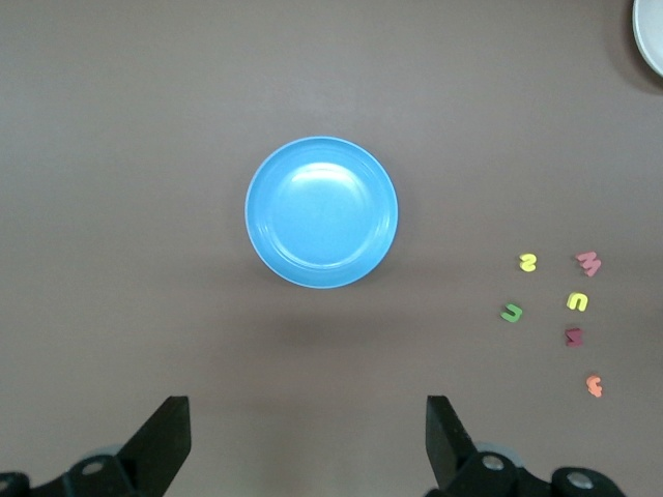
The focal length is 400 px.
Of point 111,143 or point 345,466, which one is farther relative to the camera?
point 345,466

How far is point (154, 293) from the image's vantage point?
56.4cm

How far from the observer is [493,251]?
556 millimetres

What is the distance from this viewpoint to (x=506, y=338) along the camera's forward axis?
1.900 feet

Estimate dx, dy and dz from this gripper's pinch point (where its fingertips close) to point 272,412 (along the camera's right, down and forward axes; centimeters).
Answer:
(-8.2, 17.6, 43.3)

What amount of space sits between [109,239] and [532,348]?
2.039ft

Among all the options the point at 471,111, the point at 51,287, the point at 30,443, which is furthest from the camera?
the point at 30,443

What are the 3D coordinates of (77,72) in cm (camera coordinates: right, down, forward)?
(-33.1, -23.2, 51.2)

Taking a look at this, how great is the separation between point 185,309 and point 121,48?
0.352 metres

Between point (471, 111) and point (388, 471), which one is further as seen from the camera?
point (388, 471)

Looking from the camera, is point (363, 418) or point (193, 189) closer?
point (193, 189)

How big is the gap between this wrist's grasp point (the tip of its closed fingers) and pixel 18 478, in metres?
0.094

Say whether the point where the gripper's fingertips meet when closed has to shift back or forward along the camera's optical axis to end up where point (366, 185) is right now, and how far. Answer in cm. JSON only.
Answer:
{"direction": "forward", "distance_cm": 36.4}

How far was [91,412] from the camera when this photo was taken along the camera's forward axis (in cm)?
59.6

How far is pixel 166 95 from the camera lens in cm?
51.8

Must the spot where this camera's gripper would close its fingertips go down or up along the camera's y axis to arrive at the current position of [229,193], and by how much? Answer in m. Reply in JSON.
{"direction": "up", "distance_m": 0.143}

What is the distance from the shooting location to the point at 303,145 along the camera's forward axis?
0.513 m

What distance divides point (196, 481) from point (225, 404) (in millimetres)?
142

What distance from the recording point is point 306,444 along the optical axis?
60.7cm

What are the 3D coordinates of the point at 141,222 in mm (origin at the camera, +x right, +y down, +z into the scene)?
(-264, -43, 547)

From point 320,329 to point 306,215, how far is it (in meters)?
0.165

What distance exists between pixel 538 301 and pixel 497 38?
35.8 centimetres

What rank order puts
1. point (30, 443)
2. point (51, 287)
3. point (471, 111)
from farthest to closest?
point (30, 443) → point (51, 287) → point (471, 111)

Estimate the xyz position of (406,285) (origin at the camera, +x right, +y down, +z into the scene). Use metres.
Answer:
(0.101, 0.045, 0.564)

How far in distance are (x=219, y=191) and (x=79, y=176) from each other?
0.189 meters

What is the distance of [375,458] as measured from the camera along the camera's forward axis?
61.2 centimetres

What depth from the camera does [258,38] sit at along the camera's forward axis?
19.92 inches
